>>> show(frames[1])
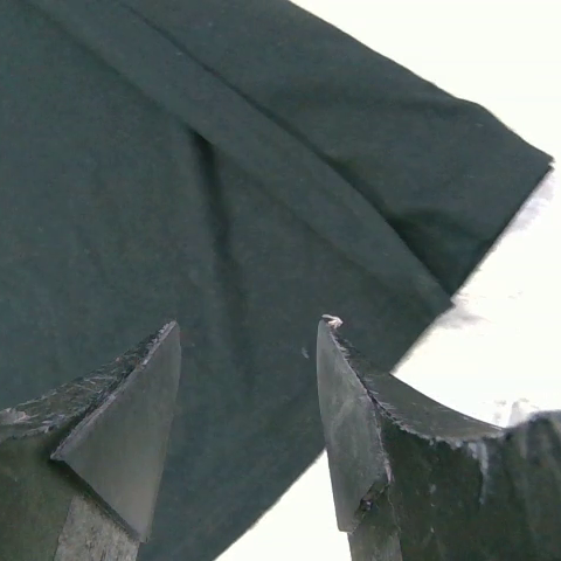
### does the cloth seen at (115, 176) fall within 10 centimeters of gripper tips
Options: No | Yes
No

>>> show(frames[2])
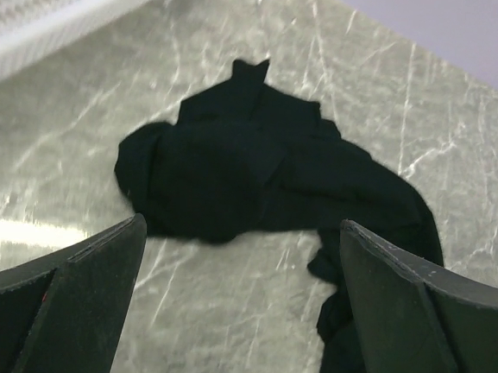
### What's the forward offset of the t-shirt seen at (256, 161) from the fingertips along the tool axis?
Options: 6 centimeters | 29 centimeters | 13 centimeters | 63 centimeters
13 centimeters

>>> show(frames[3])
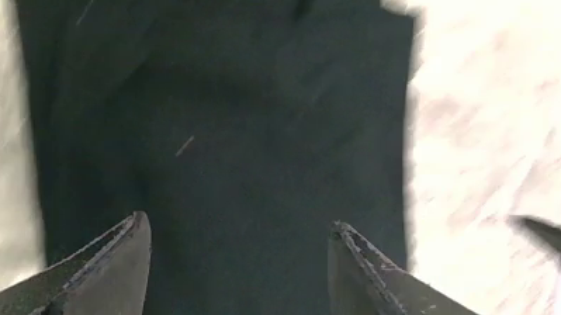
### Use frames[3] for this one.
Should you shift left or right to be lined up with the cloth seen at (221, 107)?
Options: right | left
left

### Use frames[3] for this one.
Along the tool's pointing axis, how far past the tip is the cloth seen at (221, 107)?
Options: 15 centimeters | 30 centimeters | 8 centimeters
15 centimeters

